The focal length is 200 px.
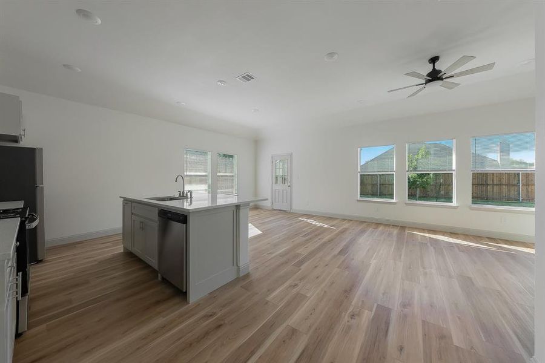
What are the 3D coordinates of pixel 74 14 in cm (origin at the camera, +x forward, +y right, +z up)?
(204, -204, 171)

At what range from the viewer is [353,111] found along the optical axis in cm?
516

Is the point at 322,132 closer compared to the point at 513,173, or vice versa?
the point at 513,173

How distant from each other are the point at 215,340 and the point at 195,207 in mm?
1110

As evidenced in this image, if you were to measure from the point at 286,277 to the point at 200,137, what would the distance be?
4967 mm

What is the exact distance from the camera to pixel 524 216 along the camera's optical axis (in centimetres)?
384

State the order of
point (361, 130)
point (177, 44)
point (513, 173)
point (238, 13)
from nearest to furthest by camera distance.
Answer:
point (238, 13) → point (177, 44) → point (513, 173) → point (361, 130)

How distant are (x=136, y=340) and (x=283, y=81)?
386 cm

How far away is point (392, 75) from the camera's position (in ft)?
11.0

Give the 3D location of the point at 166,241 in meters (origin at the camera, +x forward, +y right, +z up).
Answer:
(2.21, -1.18, -0.66)

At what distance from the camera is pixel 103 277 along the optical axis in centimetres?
245

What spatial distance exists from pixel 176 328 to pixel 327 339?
4.03ft

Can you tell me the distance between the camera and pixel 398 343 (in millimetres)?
1505

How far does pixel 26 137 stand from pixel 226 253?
408 centimetres

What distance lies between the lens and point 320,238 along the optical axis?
4082mm

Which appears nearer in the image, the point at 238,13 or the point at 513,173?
the point at 238,13

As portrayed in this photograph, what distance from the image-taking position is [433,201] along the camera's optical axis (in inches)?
189

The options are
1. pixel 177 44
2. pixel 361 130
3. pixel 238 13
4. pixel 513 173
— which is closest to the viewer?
pixel 238 13

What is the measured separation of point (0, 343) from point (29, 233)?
9.43 ft

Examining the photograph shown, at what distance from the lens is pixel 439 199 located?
4.75m

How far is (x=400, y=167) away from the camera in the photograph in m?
5.11

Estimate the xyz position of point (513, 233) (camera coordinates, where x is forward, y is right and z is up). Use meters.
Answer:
(3.94, 4.78, -1.04)
